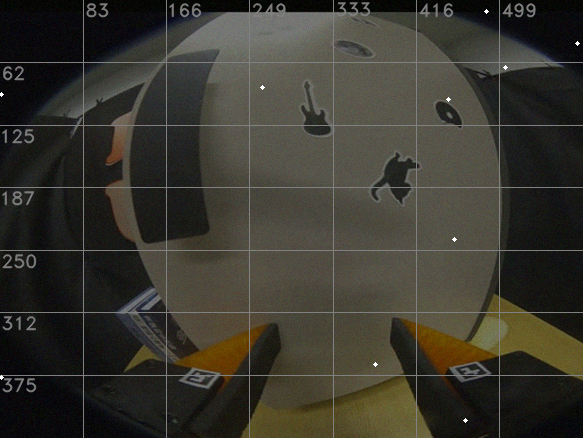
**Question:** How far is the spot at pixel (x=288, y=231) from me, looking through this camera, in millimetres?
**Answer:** 143 millimetres

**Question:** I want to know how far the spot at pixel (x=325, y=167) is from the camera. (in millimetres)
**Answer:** 143 millimetres

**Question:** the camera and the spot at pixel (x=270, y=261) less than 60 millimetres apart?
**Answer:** no

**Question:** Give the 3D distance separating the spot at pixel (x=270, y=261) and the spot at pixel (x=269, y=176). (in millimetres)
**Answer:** 58 millimetres

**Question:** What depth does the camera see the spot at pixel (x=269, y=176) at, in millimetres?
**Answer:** 137 millimetres

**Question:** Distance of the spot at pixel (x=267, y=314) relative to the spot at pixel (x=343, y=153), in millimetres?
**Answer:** 130 millimetres

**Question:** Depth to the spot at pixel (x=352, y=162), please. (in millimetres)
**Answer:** 146 millimetres

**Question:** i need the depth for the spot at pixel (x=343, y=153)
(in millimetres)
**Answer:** 144 millimetres

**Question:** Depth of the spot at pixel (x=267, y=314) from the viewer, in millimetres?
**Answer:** 147 millimetres

